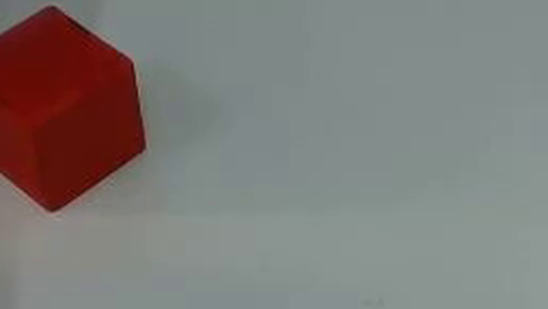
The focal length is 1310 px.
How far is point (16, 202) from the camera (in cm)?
51.8
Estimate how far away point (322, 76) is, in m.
0.566
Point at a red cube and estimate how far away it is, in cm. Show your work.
Location: (48, 93)
Endpoints: (4, 32), (101, 178)
Span in pixels = sqrt((101 - 4)^2 + (178 - 32)^2) = 175 px
True span: about 6.6 cm
Depth = focal length * true span / span in pixels = 1310 * 6.6 / 175 = 49.4 cm
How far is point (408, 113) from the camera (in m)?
0.552
